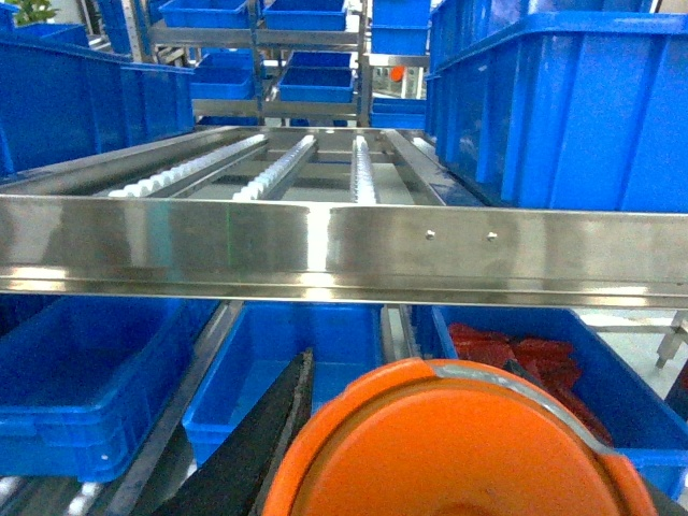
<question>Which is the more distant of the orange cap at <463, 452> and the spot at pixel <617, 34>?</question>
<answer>The spot at pixel <617, 34>.</answer>
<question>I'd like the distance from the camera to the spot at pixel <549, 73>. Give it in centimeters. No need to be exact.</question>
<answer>~36 centimeters.</answer>
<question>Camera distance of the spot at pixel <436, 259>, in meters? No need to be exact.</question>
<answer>~0.40 meters.</answer>
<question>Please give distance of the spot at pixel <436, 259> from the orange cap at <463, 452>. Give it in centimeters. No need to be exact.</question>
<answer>~34 centimeters.</answer>
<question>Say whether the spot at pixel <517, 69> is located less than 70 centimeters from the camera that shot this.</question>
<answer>Yes.</answer>
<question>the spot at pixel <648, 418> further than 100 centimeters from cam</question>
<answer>No.</answer>
